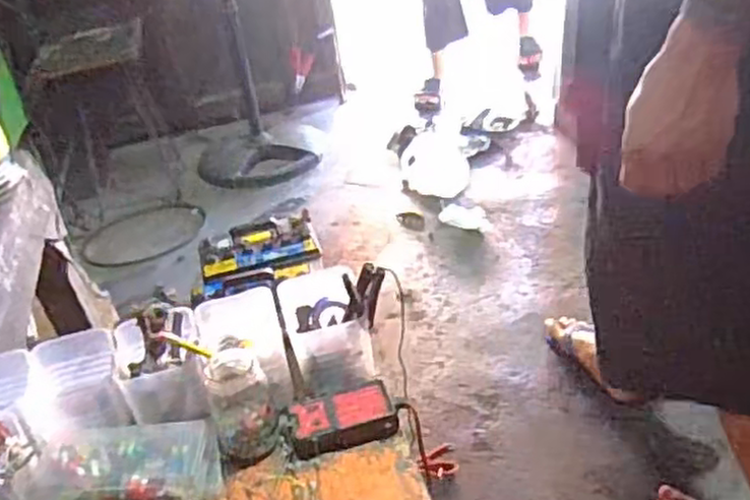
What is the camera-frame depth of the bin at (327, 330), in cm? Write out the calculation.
Opposite edges: (314, 271), (347, 389)
Physical size parallel to the image plane ~ 13.7 cm
Apparent size = sqrt((347 - 314)**2 + (389 - 271)**2) = 123 px
Focal length ~ 730 px
Depth = focal length * physical size / apparent size = 730 * 13.7 / 123 = 81.3 cm
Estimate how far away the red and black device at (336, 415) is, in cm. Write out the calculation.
Opposite edges: (286, 435), (395, 408)
Physical size parallel to the image plane ~ 11.5 cm
Apparent size = sqrt((395 - 286)**2 + (435 - 408)**2) = 112 px
Depth = focal length * physical size / apparent size = 730 * 11.5 / 112 = 75.0 cm
